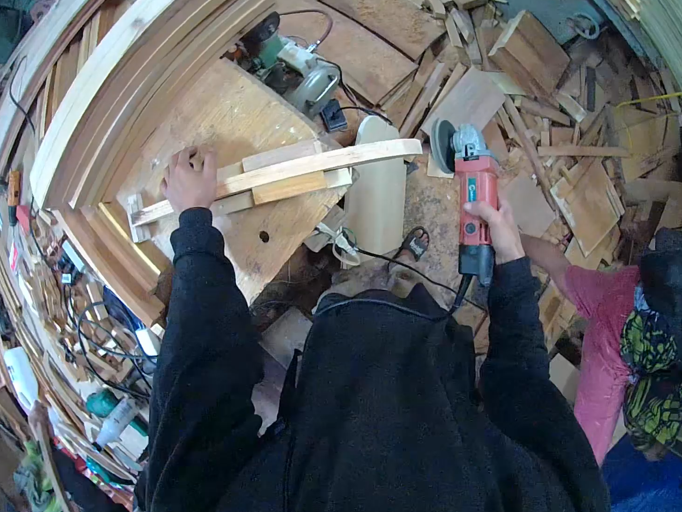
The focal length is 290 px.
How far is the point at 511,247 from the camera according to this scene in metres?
0.353

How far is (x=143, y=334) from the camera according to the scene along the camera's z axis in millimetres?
466

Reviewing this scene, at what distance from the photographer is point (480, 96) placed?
3.197 feet

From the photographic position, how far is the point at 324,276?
4.114ft

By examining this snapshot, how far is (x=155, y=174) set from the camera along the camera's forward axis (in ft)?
1.486

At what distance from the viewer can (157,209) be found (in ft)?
1.423

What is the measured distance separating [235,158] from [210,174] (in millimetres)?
68

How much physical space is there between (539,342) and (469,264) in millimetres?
163

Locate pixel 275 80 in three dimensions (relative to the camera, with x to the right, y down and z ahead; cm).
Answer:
(-20.0, -51.9, 72.1)

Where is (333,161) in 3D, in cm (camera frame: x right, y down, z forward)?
(-1.2, -13.6, 39.7)

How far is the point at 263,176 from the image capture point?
404mm

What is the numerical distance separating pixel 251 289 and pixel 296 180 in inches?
8.18

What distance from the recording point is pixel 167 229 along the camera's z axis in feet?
1.555

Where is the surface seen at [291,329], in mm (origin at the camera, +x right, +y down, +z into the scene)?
(-177, 263, 989)

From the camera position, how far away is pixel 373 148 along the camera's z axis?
1.285 ft

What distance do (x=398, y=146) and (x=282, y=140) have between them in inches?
7.38
